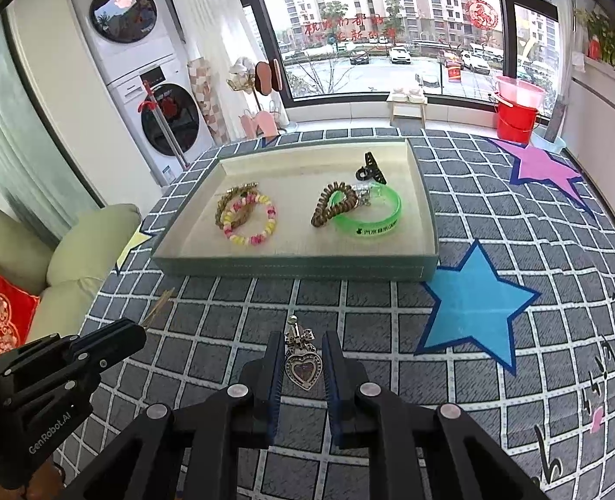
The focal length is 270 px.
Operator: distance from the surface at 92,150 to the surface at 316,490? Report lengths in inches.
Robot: approximately 44.5 in
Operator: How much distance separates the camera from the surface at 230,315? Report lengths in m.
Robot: approximately 0.230 m
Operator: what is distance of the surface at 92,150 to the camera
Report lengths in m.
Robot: approximately 0.703 m
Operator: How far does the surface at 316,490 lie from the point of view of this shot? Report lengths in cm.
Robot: approximately 12.0 cm
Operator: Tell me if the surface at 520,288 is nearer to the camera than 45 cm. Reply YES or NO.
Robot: YES
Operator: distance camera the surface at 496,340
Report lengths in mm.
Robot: approximately 162 mm
